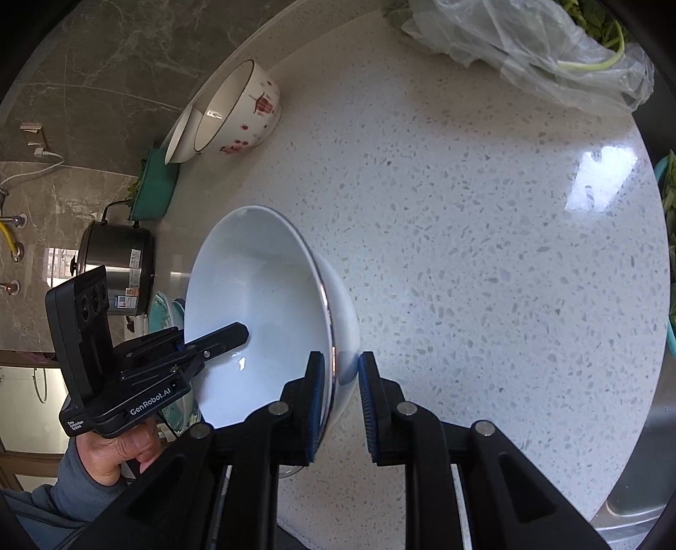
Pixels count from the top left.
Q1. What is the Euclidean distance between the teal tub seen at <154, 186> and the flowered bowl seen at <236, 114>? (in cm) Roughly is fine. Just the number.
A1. 41

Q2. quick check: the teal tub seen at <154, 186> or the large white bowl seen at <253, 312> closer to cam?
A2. large white bowl

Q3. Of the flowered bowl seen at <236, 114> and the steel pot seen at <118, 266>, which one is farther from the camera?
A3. steel pot

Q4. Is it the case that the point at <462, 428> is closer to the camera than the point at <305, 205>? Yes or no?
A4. Yes

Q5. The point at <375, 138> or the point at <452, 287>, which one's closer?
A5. point at <452, 287>

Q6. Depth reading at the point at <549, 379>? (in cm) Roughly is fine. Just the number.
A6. 8

